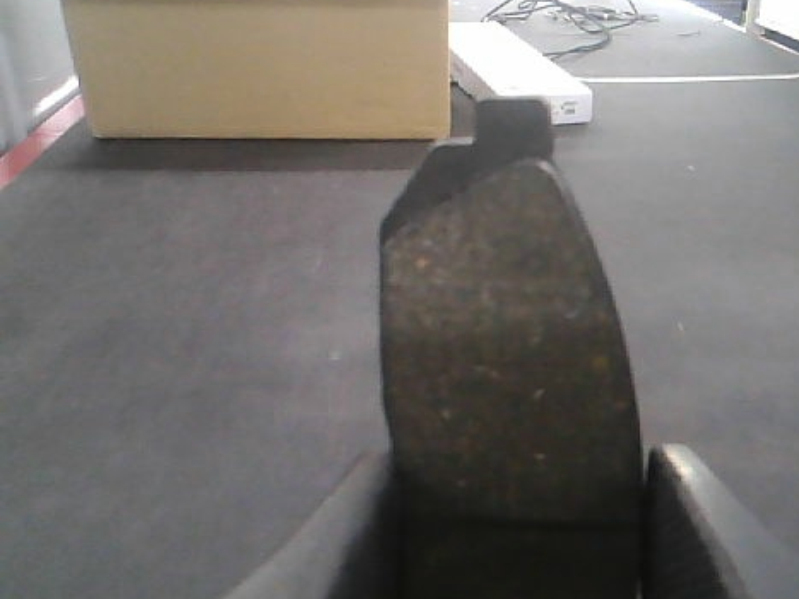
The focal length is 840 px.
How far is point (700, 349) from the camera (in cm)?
65.1
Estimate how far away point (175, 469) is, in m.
0.513
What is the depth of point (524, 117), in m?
0.115
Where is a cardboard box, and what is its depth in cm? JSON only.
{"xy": [207, 35], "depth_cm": 101.9}
